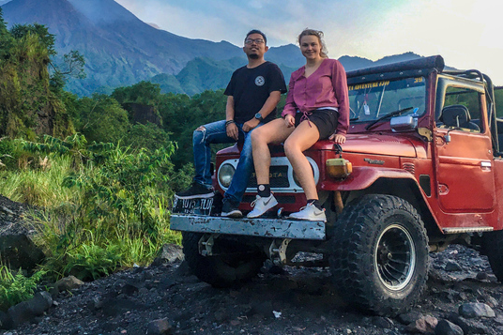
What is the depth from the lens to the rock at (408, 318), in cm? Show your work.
Edges: (398, 321), (420, 313)
Real size across the view ≈ 18.2 cm
Apparent size = √((420 − 398)² + (321 − 313)²) = 23 px
Focal length ≈ 530 px
Depth = focal length × real size ÷ apparent size = 530 × 18.2 ÷ 23 = 419.4 cm
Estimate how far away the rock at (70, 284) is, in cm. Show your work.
Edges: (53, 287), (82, 281)
Real size across the view ≈ 31.9 cm
Apparent size = √((82 − 53)² + (287 − 281)²) = 30 px
Depth = focal length × real size ÷ apparent size = 530 × 31.9 ÷ 30 = 563.6 cm
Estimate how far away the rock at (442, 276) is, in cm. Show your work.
Edges: (428, 271), (452, 283)
Real size across the view ≈ 30.7 cm
Apparent size = √((452 − 428)² + (283 − 271)²) = 27 px
Depth = focal length × real size ÷ apparent size = 530 × 30.7 ÷ 27 = 602.6 cm
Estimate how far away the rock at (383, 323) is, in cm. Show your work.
Edges: (372, 321), (394, 324)
Real size across the view ≈ 16.6 cm
Apparent size = √((394 − 372)² + (324 − 321)²) = 22 px
Depth = focal length × real size ÷ apparent size = 530 × 16.6 ÷ 22 = 399.9 cm
